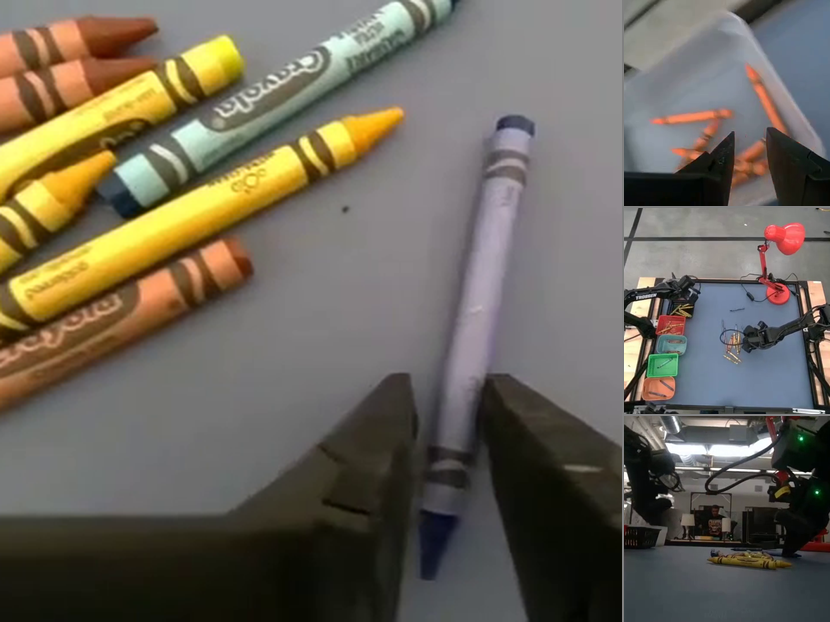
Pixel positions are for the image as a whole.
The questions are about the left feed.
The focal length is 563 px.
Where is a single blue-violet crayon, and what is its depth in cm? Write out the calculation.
Pixel: (479, 277)
Opposite edges: (426, 579), (515, 114)
Size in the image = sqrt((515 - 426)^2 + (579 - 114)^2) = 473 px
True size ≈ 9.2 cm
Depth = focal length * true size / size in the image = 563 * 9.2 / 473 = 11.0 cm
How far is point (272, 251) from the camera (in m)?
0.108
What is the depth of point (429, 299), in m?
0.112
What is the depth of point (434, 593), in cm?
10.2
